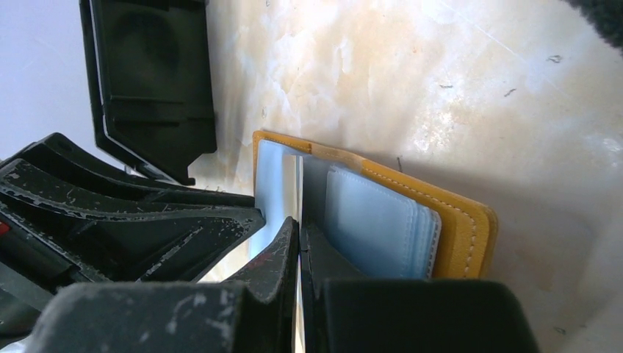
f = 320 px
Measure the surface at <280, 97> to the surface at <152, 248>, straight line. Answer in cm. Just the number.
10.9
How much greater is the camera distance to the surface at <81, 66> than to the surface at <152, 248> (cm)? Just the number.
37.7
Which one is closer to the lens, the surface at <471, 304> or the surface at <175, 195>, in this image?
surface at <471, 304>
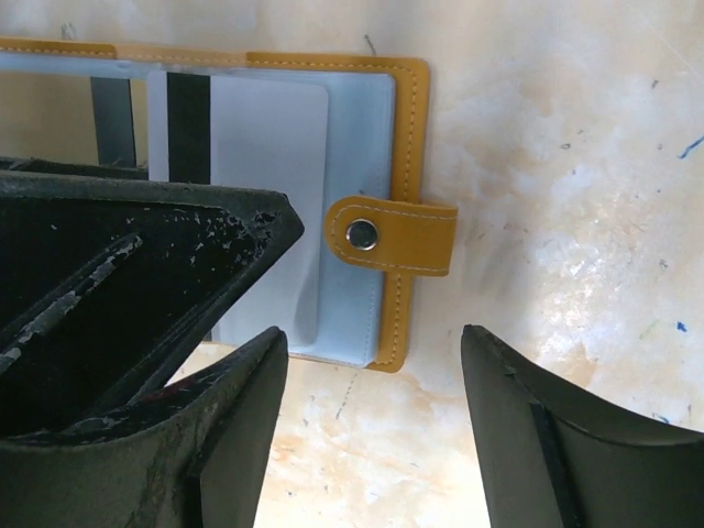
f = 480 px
Measure the surface at <347, 348> to the surface at <579, 40>, straight line. Answer in cm. Just the number.
11.9
Which one is closer to the lens, the surface at <579, 40> or the surface at <95, 340>, in this image?
surface at <95, 340>
